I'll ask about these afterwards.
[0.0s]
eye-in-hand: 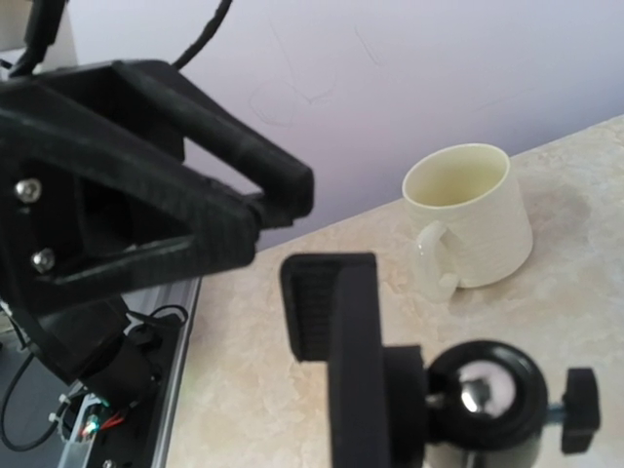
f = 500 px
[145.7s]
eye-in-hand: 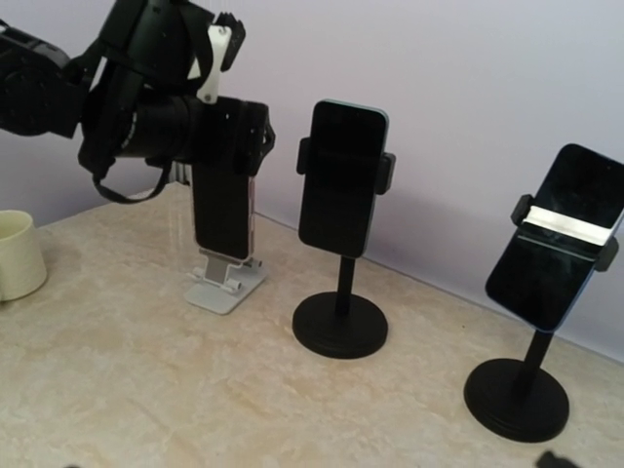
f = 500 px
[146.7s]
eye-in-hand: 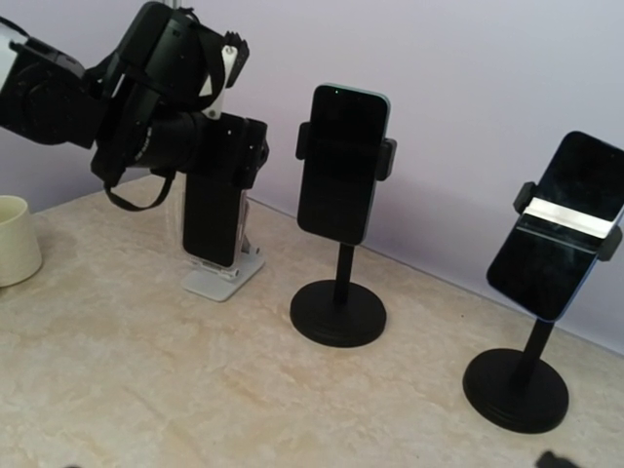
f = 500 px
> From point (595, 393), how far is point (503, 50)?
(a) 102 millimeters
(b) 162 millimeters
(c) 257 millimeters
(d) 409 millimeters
d
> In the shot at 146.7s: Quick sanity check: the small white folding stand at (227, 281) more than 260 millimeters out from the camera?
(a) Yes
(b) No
a
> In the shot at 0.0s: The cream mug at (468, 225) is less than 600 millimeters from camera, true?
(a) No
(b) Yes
b
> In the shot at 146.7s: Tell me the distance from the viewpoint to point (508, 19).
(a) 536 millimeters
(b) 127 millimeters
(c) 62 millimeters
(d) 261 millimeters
a
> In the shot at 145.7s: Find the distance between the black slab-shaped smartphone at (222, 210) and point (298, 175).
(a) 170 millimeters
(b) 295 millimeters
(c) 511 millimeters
b
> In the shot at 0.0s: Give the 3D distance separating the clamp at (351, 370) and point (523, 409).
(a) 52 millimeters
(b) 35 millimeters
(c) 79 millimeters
b
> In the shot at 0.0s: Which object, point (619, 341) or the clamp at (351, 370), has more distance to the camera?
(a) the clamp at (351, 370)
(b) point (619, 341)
b
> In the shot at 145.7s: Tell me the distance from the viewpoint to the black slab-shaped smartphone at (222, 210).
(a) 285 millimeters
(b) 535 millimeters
b
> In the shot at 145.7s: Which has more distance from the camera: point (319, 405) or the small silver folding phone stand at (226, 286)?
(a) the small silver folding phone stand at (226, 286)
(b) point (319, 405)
a
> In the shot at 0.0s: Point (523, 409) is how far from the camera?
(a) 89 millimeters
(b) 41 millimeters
a
